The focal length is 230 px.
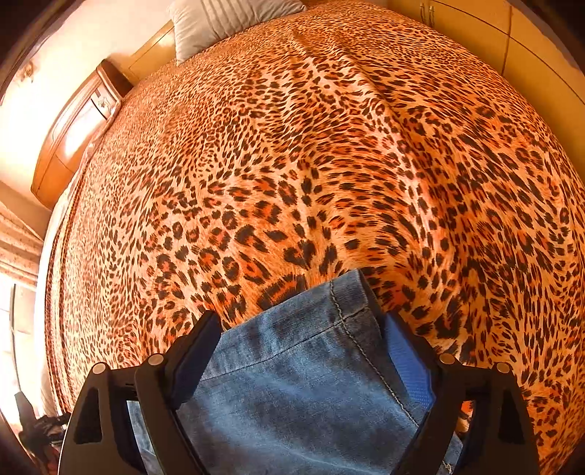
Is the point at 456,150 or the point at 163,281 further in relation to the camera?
the point at 163,281

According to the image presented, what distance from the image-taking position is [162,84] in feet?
1.452

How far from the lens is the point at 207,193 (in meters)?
0.204

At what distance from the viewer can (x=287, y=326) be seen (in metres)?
0.130

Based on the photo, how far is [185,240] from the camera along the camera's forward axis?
19.2 centimetres

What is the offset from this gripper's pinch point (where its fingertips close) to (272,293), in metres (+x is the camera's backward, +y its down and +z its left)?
(-0.023, -0.006, 0.019)

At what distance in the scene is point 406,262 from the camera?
0.133m

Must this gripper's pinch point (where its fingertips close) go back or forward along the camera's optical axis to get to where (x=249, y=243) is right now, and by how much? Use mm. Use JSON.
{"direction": "forward", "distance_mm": 39}

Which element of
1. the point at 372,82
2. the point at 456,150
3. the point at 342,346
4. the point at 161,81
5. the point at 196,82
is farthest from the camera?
the point at 161,81

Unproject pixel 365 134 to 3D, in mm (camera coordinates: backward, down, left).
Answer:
(-174, -102, -60)

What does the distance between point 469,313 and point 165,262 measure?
253mm

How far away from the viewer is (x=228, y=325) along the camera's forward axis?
0.156 metres

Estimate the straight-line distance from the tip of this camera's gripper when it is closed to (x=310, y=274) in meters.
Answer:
0.029

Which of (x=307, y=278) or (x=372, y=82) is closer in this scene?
(x=307, y=278)

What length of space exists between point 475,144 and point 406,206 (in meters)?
0.106

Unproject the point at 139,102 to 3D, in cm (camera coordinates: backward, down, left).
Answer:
(-46.9, -47.6, 51.7)

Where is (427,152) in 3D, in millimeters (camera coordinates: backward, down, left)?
(-152, -81, -108)

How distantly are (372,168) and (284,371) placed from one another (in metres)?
0.158

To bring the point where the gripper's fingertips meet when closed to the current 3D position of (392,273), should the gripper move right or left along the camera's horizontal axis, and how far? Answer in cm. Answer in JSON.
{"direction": "right", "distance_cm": 5.9}

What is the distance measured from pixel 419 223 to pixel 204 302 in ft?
0.561

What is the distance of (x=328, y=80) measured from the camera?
0.693 ft

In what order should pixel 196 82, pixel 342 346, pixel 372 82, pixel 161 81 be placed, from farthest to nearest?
pixel 161 81, pixel 196 82, pixel 372 82, pixel 342 346

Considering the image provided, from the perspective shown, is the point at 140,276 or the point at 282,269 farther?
the point at 140,276

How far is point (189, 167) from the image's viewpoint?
22.8 centimetres

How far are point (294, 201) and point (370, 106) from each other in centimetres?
12.3

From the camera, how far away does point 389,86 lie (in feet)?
0.613

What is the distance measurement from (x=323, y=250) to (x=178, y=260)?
0.134 metres
